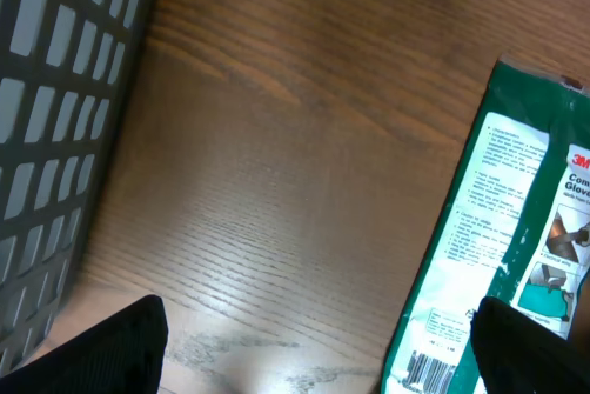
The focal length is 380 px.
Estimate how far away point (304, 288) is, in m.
0.305
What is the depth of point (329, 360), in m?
0.311
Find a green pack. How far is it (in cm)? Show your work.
Location: (552, 153)
Edges: (438, 223), (583, 278)
Apparent size = √((583 − 438)² + (278 − 223)²) = 155 px
True size ≈ 12.2 cm
Depth = focal length × true size / apparent size = 380 × 12.2 / 155 = 29.9 cm
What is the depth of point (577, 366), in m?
0.061
